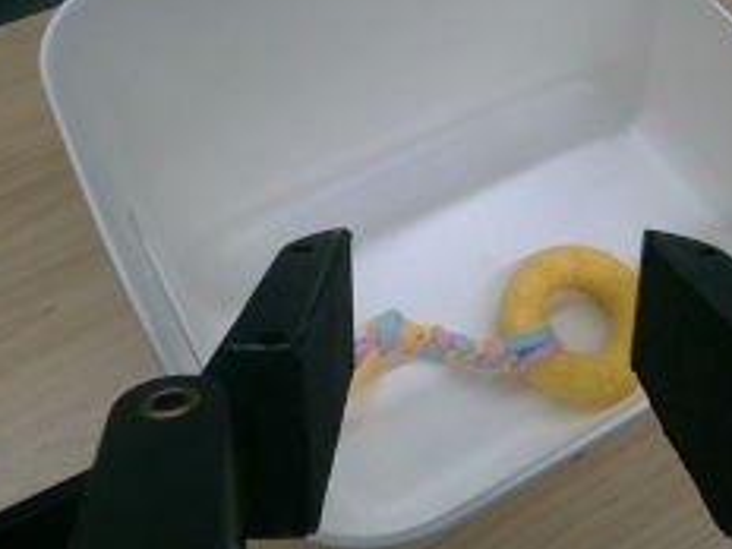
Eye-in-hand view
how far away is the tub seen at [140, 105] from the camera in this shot The camera is 23 cm from the tub seen at [140, 105].
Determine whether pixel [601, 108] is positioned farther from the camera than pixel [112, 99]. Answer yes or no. Yes.
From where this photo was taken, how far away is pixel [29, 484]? About 28 cm.
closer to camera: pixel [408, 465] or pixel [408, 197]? Looks like pixel [408, 465].
